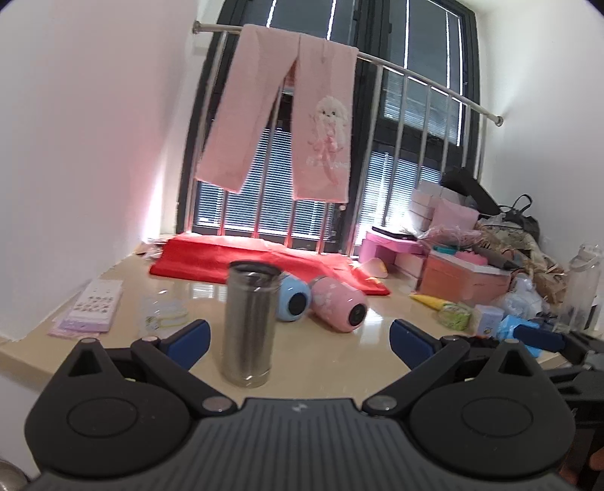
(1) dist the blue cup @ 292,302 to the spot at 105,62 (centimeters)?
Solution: 60.0
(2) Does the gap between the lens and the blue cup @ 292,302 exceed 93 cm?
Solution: nope
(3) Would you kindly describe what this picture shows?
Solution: A black gripper faces a beige window ledge holding a metal tumbler, a blue and a pink cup lying on their sides, a red cloth and a pile of assorted belongings, with pink trousers hanging on the railing above.
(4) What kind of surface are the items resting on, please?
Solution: They are resting on a shiny beige ledge in front of a window.
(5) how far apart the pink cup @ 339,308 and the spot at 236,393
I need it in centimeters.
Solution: 24.9
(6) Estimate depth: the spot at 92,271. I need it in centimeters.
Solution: 50.9
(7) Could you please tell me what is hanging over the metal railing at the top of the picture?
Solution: It is a pair of pink trousers with a fluffy animal design on one leg.
